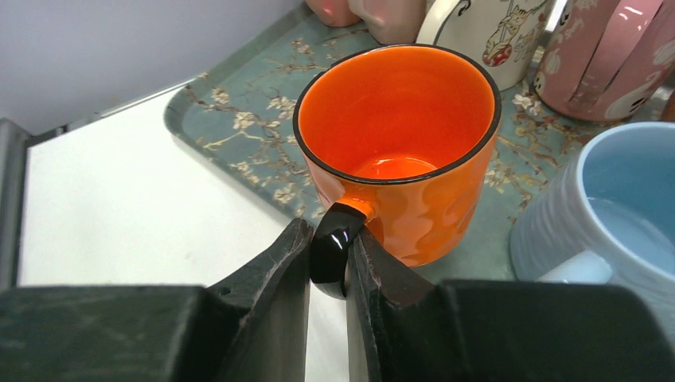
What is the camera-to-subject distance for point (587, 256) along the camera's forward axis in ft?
0.505

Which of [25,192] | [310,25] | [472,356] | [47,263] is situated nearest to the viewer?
[472,356]

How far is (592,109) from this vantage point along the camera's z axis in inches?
10.39

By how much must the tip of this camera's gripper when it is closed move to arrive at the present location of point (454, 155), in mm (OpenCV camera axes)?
(68, -37, 39)

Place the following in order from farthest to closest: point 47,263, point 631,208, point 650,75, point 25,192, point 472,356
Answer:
point 25,192
point 47,263
point 650,75
point 631,208
point 472,356

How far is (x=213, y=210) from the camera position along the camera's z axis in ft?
0.952

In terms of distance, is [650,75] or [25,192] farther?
[25,192]

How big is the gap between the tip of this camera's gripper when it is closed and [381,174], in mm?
73

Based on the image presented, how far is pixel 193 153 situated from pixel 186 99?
0.227 ft

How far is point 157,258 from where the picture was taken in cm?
27.2

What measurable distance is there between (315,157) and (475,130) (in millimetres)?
77

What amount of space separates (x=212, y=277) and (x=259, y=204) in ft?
0.221

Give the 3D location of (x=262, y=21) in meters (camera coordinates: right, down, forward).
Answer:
(-0.093, -0.216, 0.439)

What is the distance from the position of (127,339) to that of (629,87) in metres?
0.322

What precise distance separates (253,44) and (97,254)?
0.883ft

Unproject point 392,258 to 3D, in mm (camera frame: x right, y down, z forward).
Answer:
(17, 20, 101)

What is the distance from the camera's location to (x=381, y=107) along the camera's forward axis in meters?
0.193

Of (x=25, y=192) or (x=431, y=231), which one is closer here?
(x=431, y=231)

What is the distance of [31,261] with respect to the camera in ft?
0.940

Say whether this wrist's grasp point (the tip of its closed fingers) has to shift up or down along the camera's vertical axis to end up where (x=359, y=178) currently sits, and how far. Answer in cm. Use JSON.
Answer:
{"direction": "up", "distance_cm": 2.2}

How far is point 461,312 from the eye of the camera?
0.034m

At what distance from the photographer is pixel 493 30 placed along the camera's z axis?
0.863 ft

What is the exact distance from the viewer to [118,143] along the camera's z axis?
0.354 meters

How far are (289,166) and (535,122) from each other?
0.213m

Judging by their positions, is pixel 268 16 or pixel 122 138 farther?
pixel 268 16

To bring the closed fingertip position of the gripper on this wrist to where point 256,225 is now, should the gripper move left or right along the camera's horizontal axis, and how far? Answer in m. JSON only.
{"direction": "left", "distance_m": 0.060}

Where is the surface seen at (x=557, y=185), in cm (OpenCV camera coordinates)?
(11.9, -0.2, 18.1)
